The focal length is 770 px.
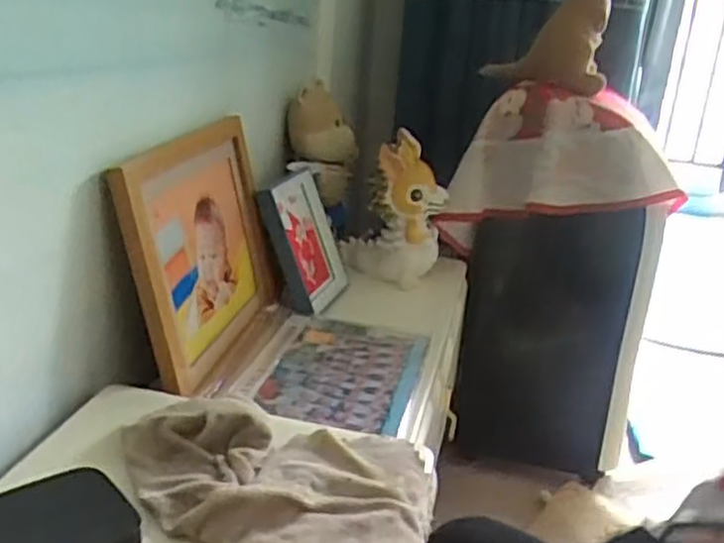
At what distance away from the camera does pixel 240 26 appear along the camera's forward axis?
0.99m

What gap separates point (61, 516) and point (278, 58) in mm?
727

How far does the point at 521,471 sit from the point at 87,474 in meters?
1.00

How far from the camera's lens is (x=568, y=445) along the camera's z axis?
147.8cm

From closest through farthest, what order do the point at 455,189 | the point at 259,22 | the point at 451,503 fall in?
the point at 259,22 < the point at 455,189 < the point at 451,503

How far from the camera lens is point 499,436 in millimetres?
1475

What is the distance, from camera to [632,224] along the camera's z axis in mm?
1291

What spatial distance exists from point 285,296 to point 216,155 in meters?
0.22

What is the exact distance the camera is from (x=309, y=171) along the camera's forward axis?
1139 millimetres

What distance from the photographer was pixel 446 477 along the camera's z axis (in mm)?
1432

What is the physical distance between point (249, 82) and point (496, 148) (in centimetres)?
41.2

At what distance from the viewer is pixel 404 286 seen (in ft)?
4.06

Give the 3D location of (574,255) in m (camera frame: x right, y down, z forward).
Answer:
(0.367, -0.028, 1.335)

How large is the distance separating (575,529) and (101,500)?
96.1 centimetres

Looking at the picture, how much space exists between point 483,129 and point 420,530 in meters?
0.76

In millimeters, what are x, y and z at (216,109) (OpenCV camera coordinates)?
(-189, -211, 1008)

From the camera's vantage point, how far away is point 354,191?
1.28 metres

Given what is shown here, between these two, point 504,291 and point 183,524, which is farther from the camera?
point 504,291

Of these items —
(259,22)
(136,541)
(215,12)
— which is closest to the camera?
(136,541)

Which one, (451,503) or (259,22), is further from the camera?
(451,503)

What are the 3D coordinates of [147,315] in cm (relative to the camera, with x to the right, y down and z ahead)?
(-21.9, 4.5, 79.0)

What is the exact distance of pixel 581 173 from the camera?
1.22 metres

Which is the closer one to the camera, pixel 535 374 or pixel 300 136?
pixel 300 136
